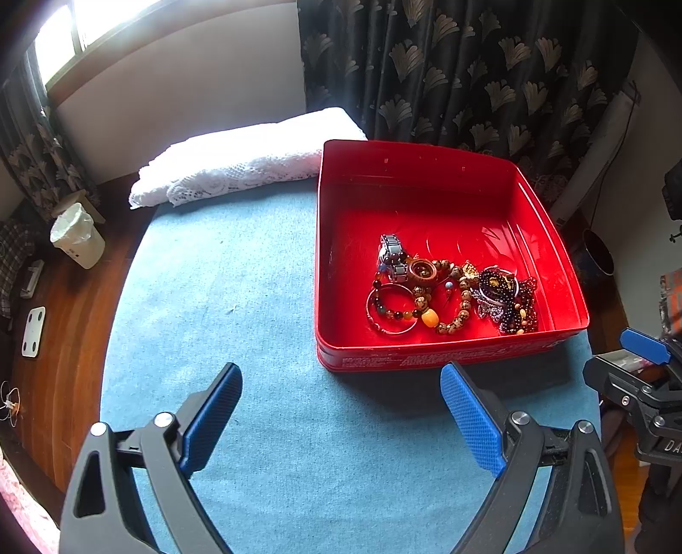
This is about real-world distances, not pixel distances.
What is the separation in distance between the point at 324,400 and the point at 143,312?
0.22 m

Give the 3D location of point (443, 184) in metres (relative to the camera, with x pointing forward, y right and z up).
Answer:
(0.318, 0.137, 0.125)

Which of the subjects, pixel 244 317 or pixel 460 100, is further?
pixel 460 100

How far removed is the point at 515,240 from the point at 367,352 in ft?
0.89

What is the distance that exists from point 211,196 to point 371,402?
30.9 cm

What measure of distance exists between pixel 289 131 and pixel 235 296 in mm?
251

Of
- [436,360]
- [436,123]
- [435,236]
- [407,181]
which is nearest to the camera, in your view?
[436,360]

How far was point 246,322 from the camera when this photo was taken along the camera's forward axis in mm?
228

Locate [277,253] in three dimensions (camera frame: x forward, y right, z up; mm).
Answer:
(268, -65, 24)

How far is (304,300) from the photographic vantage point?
0.795 ft

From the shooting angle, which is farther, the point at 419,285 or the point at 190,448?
the point at 419,285

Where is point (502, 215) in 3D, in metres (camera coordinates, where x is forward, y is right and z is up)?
(0.312, 0.226, 0.089)

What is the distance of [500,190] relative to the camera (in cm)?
30.6

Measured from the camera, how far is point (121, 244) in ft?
3.11

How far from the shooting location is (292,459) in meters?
0.17

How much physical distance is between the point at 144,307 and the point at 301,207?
21.8cm

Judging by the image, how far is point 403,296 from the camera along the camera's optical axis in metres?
0.24

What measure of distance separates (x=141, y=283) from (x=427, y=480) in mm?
358

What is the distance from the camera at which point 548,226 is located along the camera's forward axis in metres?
0.23

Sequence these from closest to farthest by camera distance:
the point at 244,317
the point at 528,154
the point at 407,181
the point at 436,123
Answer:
the point at 244,317, the point at 407,181, the point at 436,123, the point at 528,154

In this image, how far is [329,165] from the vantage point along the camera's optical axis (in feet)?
0.93

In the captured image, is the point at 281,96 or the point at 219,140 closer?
the point at 219,140

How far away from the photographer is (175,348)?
21.2cm
